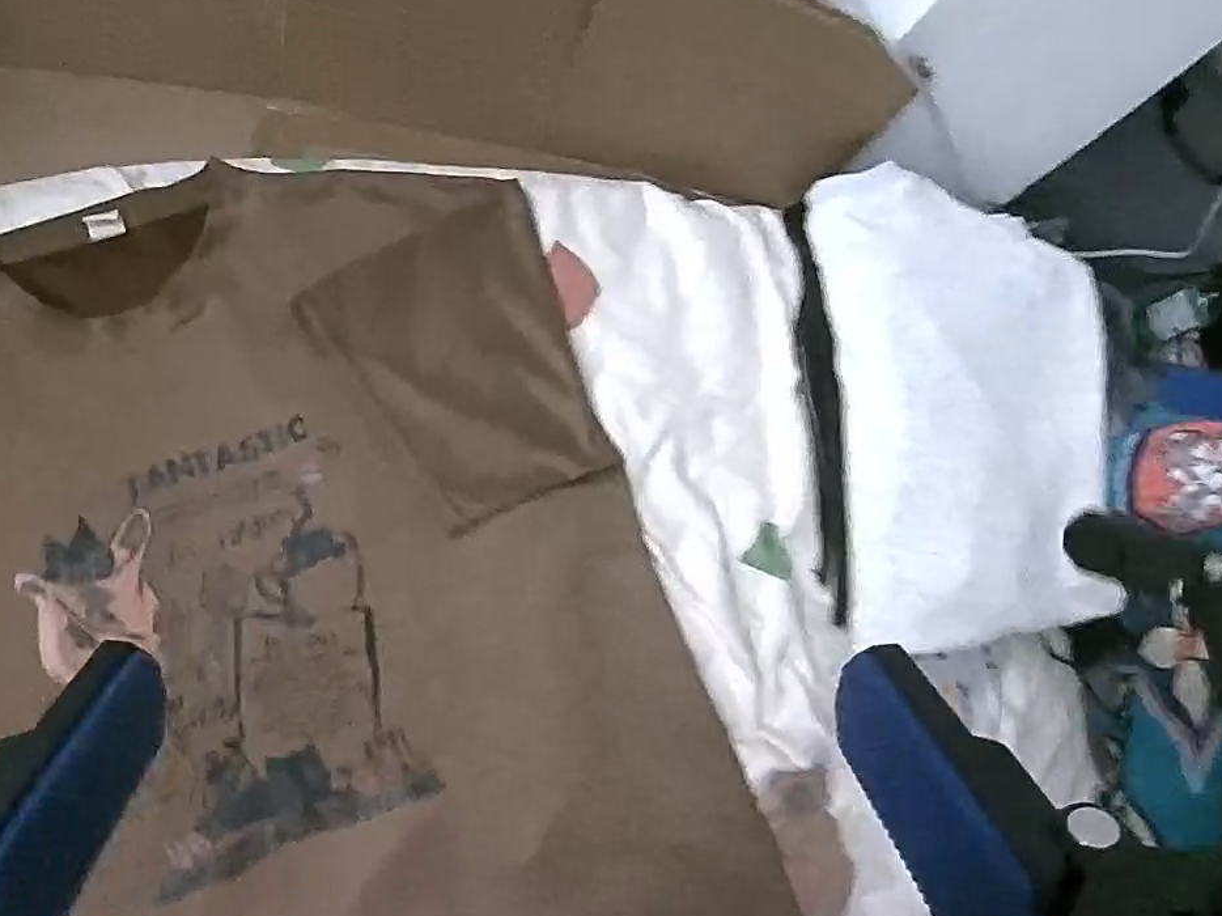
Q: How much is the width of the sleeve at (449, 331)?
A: around 14.4 centimetres
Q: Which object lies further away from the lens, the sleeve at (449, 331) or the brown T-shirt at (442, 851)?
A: the sleeve
